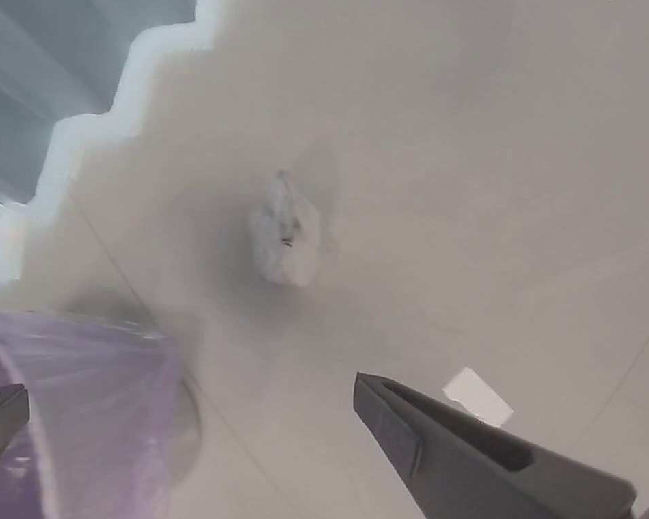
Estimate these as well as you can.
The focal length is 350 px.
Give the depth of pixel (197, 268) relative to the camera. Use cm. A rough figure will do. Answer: Around 41 centimeters
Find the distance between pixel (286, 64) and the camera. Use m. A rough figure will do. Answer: Around 0.46 meters
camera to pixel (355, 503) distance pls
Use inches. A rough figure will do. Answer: Around 13 inches
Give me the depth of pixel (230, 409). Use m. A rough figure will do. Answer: Around 0.37 meters
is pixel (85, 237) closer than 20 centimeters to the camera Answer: No
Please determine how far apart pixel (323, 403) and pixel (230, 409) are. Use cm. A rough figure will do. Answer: Around 10 centimeters
